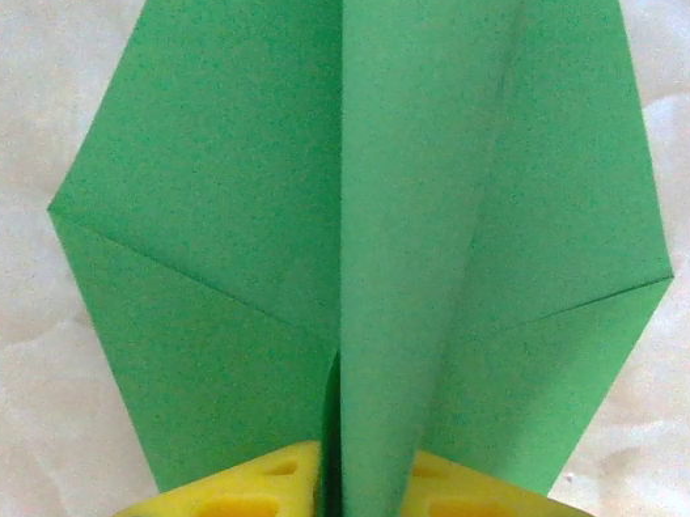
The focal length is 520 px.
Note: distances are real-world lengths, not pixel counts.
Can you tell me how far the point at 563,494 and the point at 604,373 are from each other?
0.080 feet

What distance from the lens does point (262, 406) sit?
3.42 inches

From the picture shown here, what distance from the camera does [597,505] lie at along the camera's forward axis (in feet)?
0.308

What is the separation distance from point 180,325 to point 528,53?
74mm

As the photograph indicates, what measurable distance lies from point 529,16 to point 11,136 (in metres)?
0.091

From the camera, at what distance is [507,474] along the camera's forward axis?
90 mm

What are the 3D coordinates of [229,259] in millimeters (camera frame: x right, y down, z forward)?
(-19, 0, 86)

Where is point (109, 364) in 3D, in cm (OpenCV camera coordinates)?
(-4.1, 1.9, 9.0)

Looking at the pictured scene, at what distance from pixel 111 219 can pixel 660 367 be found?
101mm

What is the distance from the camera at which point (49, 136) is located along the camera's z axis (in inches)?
3.54

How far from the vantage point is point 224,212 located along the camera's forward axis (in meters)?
0.086

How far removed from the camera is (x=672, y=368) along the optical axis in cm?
9.3

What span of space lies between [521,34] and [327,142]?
3.7 centimetres

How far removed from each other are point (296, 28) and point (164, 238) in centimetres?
4.1

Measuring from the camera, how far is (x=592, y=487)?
0.308 ft

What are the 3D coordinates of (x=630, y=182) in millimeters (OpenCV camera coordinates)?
(50, -13, 89)

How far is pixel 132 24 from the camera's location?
89mm

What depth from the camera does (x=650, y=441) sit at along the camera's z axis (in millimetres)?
93
